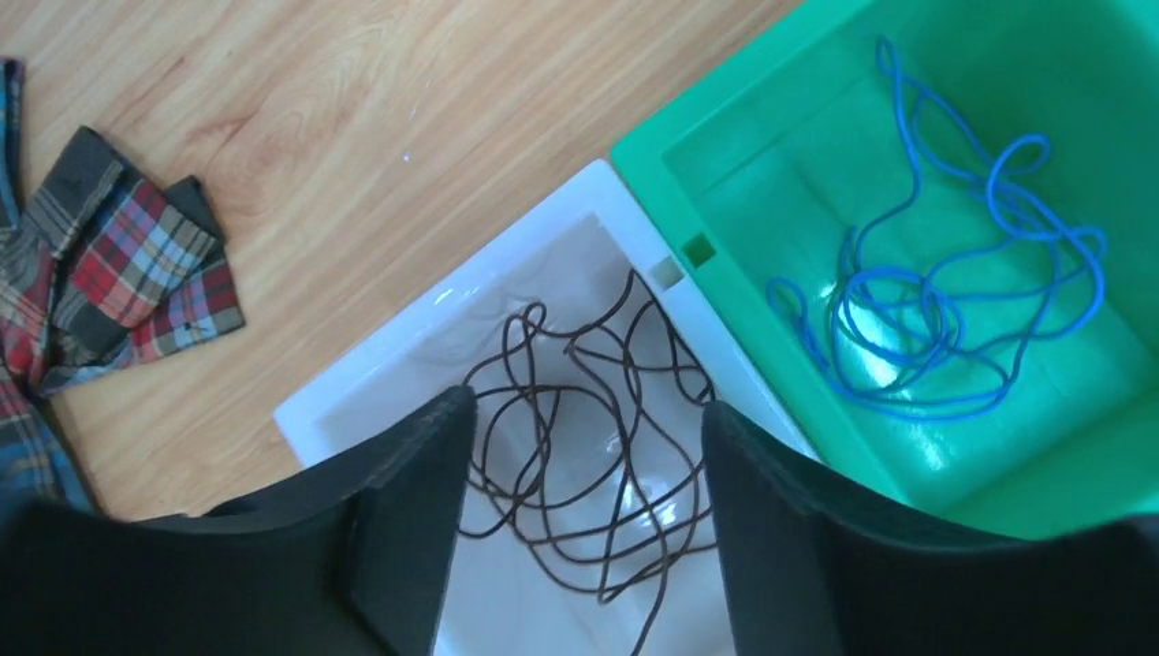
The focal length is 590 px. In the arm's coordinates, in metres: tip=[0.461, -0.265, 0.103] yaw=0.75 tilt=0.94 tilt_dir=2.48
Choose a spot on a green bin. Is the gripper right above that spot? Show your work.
Green bin: pixel (761, 164)
Spot straight below the gripper: (630, 393)
Gap right in the image ≈ 0.047 m
Gap up in the image ≈ 0.085 m
Image right, in the arm's axes = (cos(yaw), sin(yaw)) = (cos(0.75), sin(0.75)) = (0.732, 0.682)
Image up, in the arm's axes = (-sin(yaw), cos(yaw)) = (-0.682, 0.732)
Move = gap right × image right + gap up × image up = 0.047 × (0.732, 0.682) + 0.085 × (-0.682, 0.732) = (-0.024, 0.094) m
New position = tip + move = (0.461, -0.265) + (-0.024, 0.094) = (0.437, -0.171) m
Length of the move = √((-0.024)² + 0.094²) = 0.097 m
Lined up (within 0.02 m)? 0.097 ≥ 0.02, so no
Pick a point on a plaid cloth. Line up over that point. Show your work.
Plaid cloth: pixel (118, 294)
Spot straight below the gripper: (630, 393)
Gap right in the image ≈ -0.225 m
Gap up in the image ≈ 0.036 m
Image right, in the arm's axes = (cos(yaw), sin(yaw)) = (cos(0.75), sin(0.75)) = (0.732, 0.682)
Image up, in the arm's axes = (-sin(yaw), cos(yaw)) = (-0.682, 0.732)
Move = gap right × image right + gap up × image up = -0.225 × (0.732, 0.682) + 0.036 × (-0.682, 0.732) = (-0.189, -0.127) m
New position = tip + move = (0.461, -0.265) + (-0.189, -0.127) = (0.272, -0.392) m
Length of the move = √((-0.189)² + (-0.127)²) = 0.228 m
Lined up before moving (within 0.02 m)? 0.228 ≥ 0.02, so no
